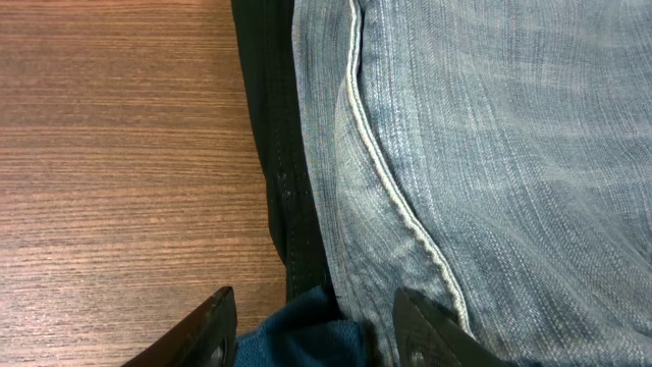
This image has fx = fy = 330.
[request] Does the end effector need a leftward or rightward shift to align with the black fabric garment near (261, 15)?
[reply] Should be left.
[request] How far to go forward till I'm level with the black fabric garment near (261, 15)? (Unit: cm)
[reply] Something like 11.6 centimetres.
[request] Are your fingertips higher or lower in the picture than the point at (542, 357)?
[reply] The fingertips are higher in the picture.
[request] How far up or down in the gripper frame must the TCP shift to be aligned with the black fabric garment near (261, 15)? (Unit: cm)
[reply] The gripper should go 7.9 centimetres up.
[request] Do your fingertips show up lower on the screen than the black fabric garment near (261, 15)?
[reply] Yes.
